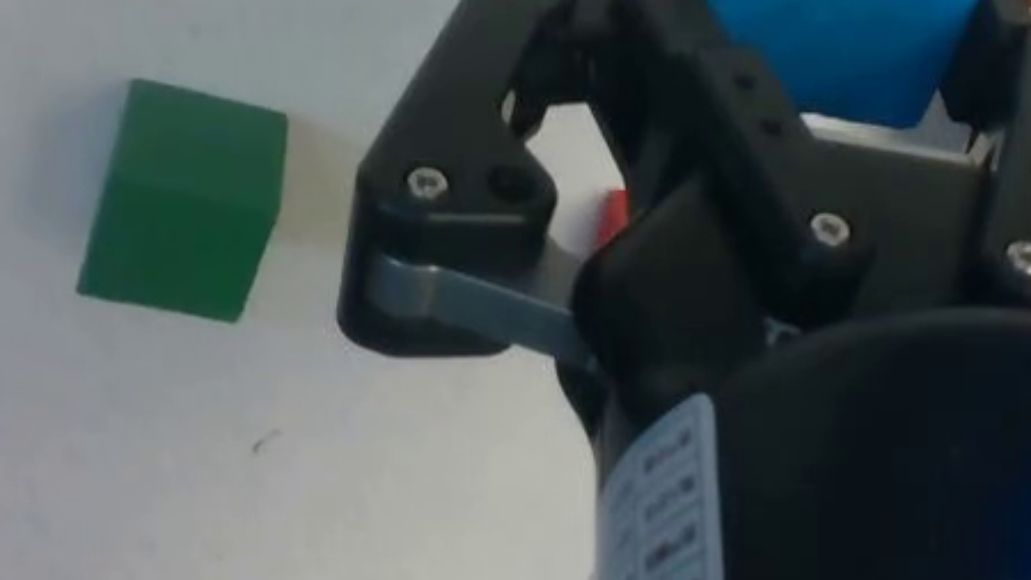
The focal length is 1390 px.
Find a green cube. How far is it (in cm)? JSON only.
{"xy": [193, 184], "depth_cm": 41.2}
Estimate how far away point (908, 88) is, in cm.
20.7
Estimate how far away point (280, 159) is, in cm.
43.7
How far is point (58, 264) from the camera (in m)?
0.480
